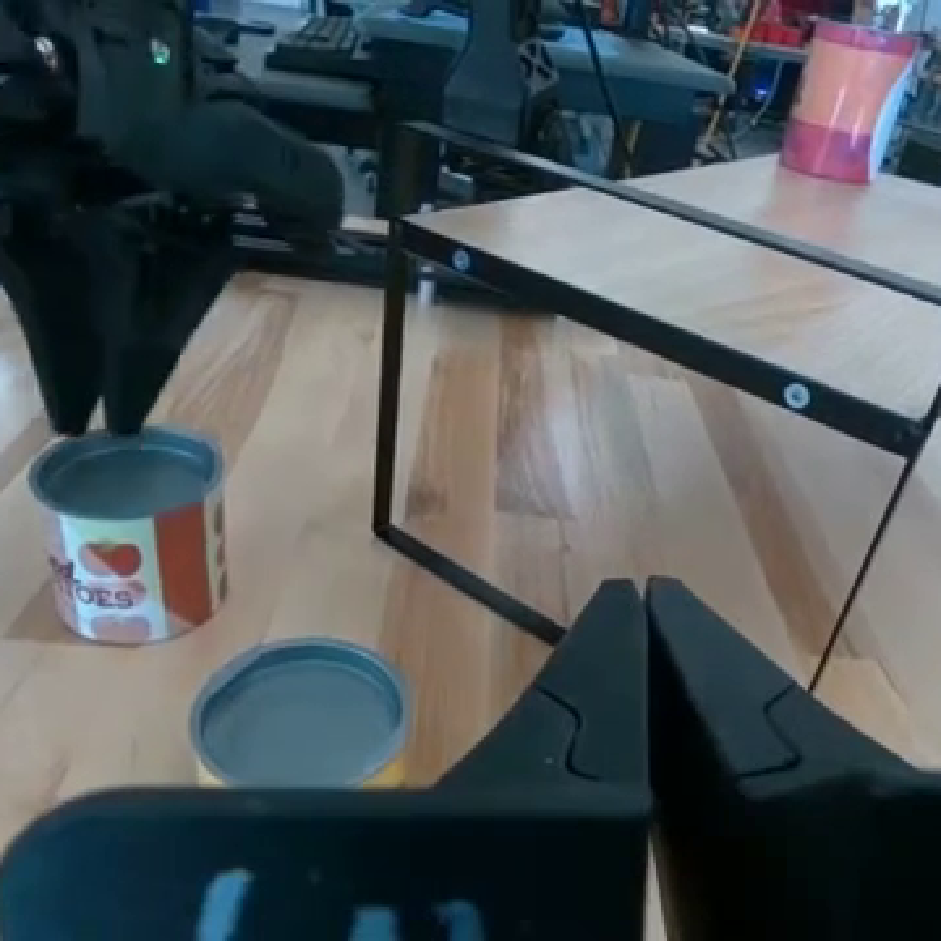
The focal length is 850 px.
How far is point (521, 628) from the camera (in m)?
0.353
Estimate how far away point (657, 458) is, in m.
0.491
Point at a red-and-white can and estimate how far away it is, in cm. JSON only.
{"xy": [132, 539], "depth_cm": 29.1}
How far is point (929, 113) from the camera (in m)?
3.756
